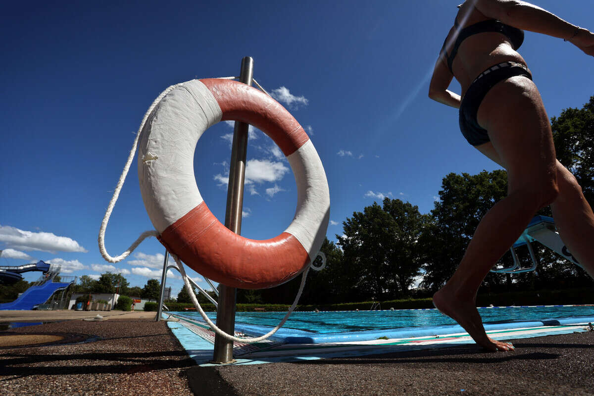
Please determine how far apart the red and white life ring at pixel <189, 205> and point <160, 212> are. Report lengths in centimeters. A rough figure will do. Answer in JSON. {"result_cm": 9}
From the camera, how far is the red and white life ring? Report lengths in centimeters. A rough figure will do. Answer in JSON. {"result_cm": 103}
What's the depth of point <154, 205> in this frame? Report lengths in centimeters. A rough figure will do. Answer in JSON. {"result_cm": 100}
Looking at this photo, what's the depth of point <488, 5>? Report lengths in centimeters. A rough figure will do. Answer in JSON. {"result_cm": 103}
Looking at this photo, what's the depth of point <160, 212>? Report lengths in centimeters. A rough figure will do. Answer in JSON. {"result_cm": 99}
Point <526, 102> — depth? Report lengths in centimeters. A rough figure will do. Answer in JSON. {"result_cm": 90}
